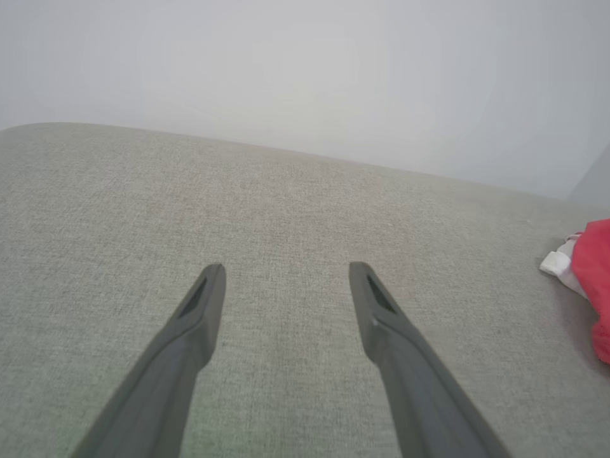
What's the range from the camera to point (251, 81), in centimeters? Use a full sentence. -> Point (251, 81) is at a depth of 51.3 centimeters.
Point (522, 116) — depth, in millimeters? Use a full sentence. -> The estimated depth of point (522, 116) from the camera is 579 millimeters.
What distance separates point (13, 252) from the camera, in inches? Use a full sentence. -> From the lens, point (13, 252) is about 7.7 inches away.
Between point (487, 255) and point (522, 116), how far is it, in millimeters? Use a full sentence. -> A string stretched from point (522, 116) to point (487, 255) would measure 454 millimeters.
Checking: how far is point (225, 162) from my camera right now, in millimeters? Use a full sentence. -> From where the picture was taken, point (225, 162) is about 336 millimeters away.
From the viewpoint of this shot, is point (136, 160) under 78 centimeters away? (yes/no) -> yes
